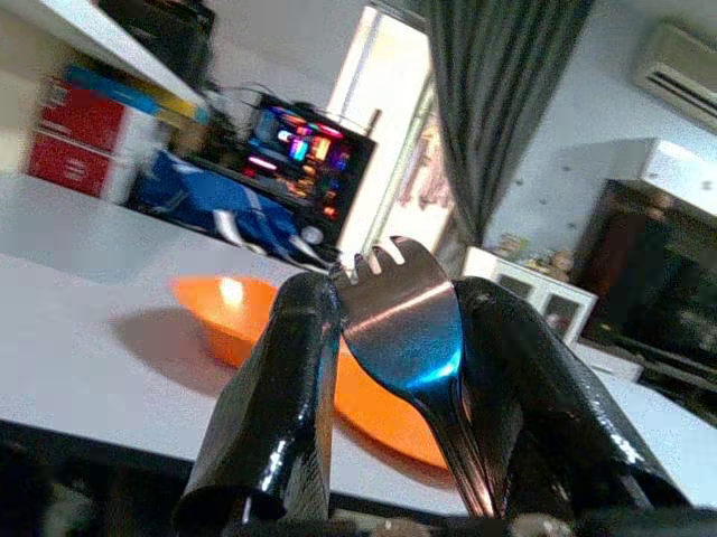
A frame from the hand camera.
Let me know the depth of the metal fork at (x=406, y=324).
A. 9.3 centimetres
B. 4.7 centimetres
Answer:
A
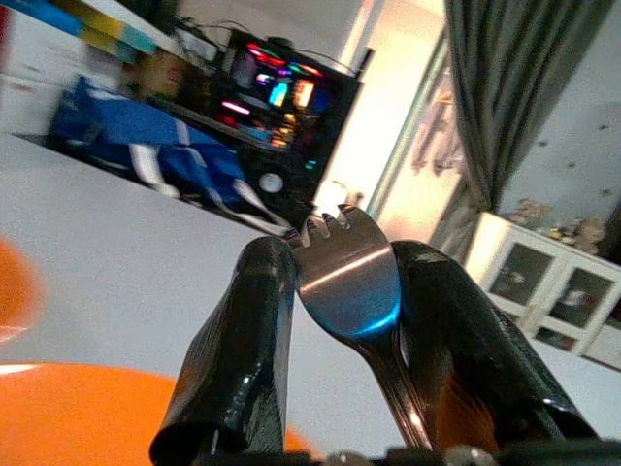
Let me know the depth of the spot at pixel (x=245, y=268).
A. 8.8 centimetres
B. 12.8 centimetres
Answer:
A
